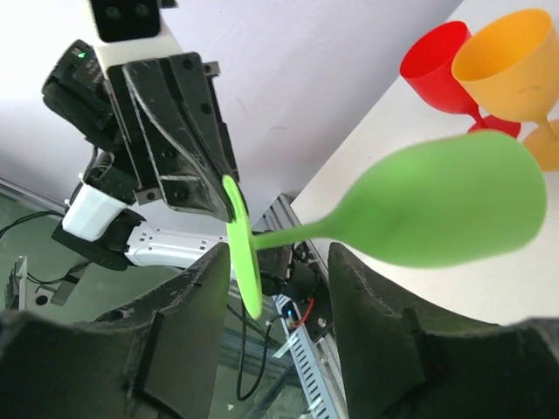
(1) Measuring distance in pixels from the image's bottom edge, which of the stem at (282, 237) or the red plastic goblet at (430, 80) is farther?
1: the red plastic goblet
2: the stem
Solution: 1: the red plastic goblet
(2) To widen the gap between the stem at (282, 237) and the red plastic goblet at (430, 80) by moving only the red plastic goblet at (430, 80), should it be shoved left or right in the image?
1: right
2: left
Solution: 1: right
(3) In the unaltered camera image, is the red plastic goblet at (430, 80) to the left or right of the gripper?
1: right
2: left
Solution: 1: right
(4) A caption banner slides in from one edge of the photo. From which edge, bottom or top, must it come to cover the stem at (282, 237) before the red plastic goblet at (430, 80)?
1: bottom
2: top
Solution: 1: bottom
